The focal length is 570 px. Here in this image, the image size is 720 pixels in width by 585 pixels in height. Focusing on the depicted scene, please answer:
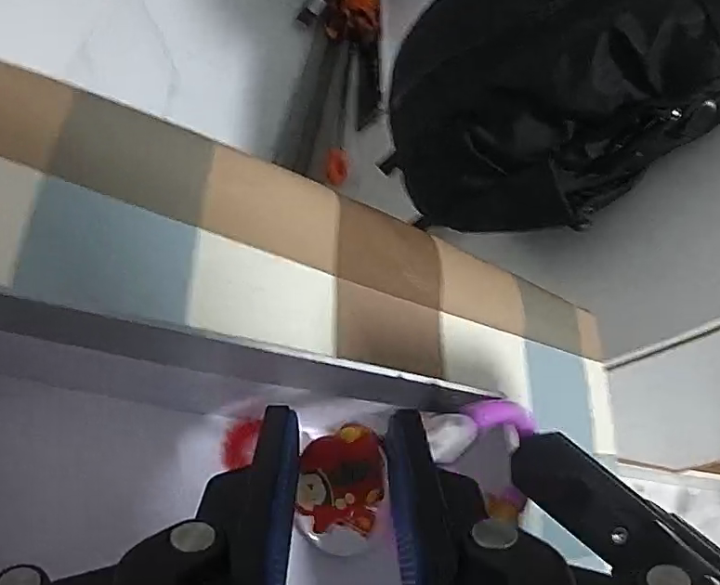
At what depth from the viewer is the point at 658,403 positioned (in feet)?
1.943

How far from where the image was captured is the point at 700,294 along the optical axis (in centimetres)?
40.7

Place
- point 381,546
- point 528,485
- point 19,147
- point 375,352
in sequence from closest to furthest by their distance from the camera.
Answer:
1. point 528,485
2. point 19,147
3. point 381,546
4. point 375,352

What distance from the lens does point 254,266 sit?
0.221 metres

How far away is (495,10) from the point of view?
46.2 centimetres

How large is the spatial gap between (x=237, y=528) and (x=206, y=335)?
55 mm

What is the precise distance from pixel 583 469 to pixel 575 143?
1.129 ft

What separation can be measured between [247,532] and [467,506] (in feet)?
0.118

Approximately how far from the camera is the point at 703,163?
42.8 cm

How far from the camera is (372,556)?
0.198 m

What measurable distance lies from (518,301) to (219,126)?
0.609 meters

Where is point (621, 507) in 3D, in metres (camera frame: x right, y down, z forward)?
(0.070, 0.057, 0.133)

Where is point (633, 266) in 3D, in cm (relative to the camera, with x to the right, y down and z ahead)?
(24.4, -2.3, 47.0)

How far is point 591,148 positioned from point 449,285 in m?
0.221

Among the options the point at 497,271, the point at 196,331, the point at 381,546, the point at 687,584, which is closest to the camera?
the point at 687,584

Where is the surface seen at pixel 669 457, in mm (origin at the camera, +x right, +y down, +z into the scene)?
(571, 303, 915)

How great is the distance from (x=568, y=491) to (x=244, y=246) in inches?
5.82

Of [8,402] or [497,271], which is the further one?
[497,271]

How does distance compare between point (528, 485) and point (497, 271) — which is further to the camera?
point (497, 271)

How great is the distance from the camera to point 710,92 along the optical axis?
345 mm

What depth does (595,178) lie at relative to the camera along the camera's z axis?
43.4 cm

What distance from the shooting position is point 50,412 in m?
0.149

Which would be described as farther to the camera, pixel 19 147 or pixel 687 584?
pixel 19 147
